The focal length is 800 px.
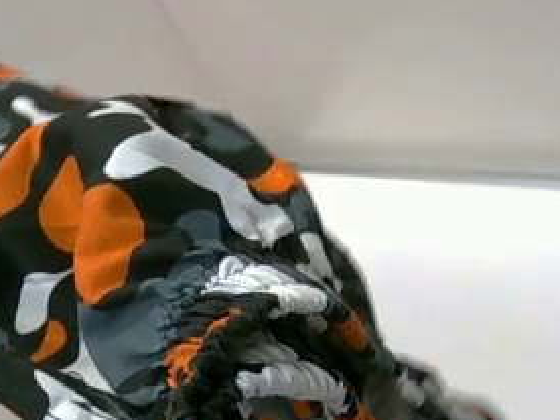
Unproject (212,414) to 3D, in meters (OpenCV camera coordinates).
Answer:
(-0.011, 0.033, 0.126)

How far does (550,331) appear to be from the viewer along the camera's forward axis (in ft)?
2.524

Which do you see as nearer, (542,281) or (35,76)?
(542,281)

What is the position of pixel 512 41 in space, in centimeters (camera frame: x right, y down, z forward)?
(22.6, -16.2, 82.1)

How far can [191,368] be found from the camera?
0.446 feet

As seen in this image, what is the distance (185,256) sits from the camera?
17.2cm

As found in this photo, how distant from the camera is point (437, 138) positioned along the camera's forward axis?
3.255 feet

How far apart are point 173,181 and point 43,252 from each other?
0.117ft

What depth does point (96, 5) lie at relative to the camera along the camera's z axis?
0.996m

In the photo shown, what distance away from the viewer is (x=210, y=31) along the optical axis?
1052 mm

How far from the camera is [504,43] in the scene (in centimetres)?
82.9

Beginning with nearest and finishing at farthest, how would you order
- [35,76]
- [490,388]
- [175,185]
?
[175,185], [490,388], [35,76]

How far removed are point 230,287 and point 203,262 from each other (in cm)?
1.1

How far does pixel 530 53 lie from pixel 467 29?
0.066m

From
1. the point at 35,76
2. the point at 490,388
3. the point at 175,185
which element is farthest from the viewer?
the point at 35,76

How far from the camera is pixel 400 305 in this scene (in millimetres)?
879

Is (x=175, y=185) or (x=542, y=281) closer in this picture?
(x=175, y=185)

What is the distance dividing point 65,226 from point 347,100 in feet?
2.810

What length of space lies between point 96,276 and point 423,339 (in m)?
0.699

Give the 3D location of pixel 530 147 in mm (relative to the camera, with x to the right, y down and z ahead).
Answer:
(280, -68, 926)

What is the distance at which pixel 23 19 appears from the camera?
92.3cm

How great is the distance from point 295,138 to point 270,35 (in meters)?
0.191
